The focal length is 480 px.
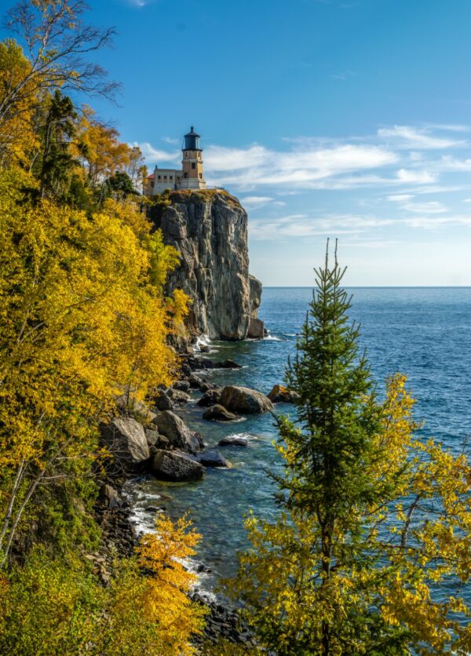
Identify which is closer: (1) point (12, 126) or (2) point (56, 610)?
(2) point (56, 610)

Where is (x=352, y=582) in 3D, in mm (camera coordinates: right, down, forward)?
(2939, 6380, 11961)

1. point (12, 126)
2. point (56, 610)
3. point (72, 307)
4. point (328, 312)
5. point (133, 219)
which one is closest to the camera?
point (56, 610)

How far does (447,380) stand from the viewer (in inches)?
2645

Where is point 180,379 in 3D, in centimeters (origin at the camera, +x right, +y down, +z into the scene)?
(-708, 667, 6197)

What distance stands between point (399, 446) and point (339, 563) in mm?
4644

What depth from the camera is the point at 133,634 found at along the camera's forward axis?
1159cm

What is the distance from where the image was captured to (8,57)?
23.0 m

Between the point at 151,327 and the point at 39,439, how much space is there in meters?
18.8

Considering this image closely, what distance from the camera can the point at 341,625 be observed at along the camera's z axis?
1152 centimetres

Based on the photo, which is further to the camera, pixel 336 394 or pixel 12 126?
pixel 12 126

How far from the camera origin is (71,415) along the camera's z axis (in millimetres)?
19203

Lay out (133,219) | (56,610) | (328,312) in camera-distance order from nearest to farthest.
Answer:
1. (56,610)
2. (328,312)
3. (133,219)

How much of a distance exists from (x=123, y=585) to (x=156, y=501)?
1602 centimetres

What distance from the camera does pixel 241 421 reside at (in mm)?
48094

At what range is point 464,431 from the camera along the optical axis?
4344cm

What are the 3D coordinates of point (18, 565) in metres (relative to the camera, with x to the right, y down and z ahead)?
(-7.80, 8.53, 17.16)

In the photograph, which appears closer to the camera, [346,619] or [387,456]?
[346,619]

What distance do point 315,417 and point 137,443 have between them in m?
22.6

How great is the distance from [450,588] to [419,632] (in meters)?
17.1

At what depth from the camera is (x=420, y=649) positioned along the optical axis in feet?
27.9

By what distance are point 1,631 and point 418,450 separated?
103 ft

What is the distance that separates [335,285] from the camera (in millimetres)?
13625
